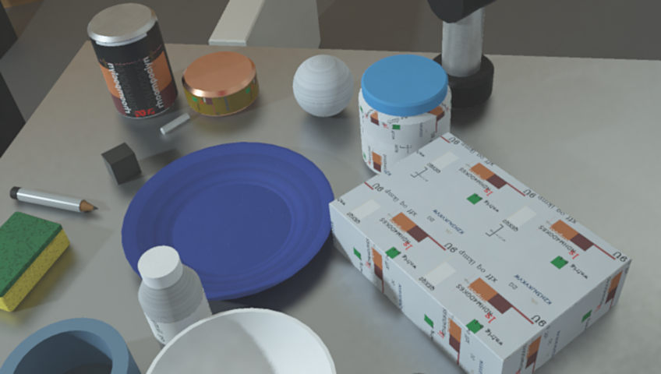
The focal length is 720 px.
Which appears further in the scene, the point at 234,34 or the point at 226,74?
the point at 234,34

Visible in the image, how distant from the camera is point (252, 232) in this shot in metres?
0.678

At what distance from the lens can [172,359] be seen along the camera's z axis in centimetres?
53.6

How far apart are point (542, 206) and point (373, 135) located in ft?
0.568

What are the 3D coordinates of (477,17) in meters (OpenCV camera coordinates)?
(0.148, -0.170, 0.722)

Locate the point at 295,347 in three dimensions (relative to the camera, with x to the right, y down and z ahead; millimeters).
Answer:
(-27, 123, 550)

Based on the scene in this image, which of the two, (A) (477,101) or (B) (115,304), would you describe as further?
(A) (477,101)

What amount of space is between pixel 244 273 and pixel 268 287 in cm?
4.1

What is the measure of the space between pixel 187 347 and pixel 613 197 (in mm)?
413

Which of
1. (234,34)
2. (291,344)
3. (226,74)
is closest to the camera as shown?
(291,344)

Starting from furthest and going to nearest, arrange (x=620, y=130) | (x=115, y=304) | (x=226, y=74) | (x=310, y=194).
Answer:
(x=226, y=74) > (x=620, y=130) > (x=310, y=194) > (x=115, y=304)

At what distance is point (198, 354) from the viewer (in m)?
0.552

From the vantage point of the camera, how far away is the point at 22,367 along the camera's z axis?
1.804ft

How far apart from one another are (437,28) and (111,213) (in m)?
2.047

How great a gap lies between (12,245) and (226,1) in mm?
2320

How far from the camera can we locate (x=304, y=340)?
1.770 feet

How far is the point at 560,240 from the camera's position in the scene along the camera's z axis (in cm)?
57.1

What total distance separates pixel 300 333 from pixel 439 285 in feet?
0.367

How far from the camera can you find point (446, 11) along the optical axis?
71.3 centimetres

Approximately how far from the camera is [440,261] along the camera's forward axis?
566 mm

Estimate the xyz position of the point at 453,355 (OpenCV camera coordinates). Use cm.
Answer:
(9.6, 13.2, 56.3)

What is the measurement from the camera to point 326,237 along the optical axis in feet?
2.105
